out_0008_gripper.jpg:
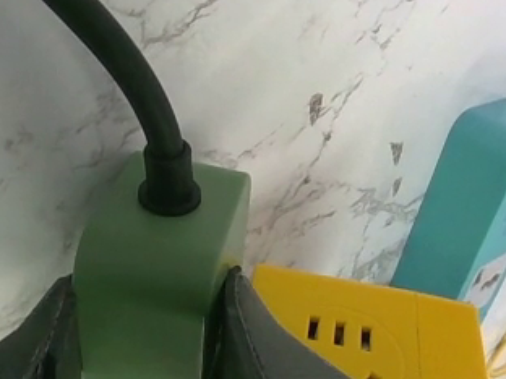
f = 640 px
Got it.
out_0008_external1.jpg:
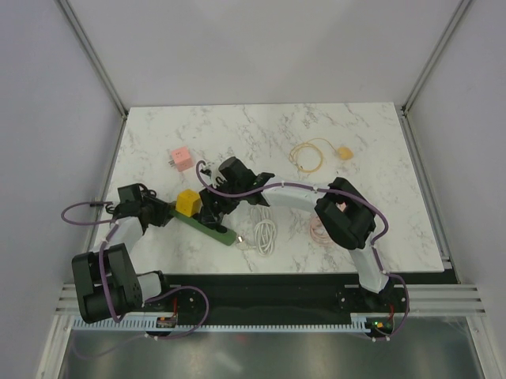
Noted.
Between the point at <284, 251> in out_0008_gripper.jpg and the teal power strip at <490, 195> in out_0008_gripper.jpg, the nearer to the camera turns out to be the point at <284, 251> in out_0008_gripper.jpg.
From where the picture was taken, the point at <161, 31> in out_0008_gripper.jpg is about 5.7 inches away.
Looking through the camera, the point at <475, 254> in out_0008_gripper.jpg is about 11.0 inches away.
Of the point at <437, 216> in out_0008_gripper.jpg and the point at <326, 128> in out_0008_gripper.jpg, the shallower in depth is the point at <326, 128> in out_0008_gripper.jpg.
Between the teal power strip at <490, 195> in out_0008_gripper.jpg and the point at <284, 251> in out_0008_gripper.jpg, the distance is 3.7 inches.
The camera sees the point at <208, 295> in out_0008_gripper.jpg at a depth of 5.1 inches.
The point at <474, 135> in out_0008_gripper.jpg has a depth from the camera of 10.7 inches.
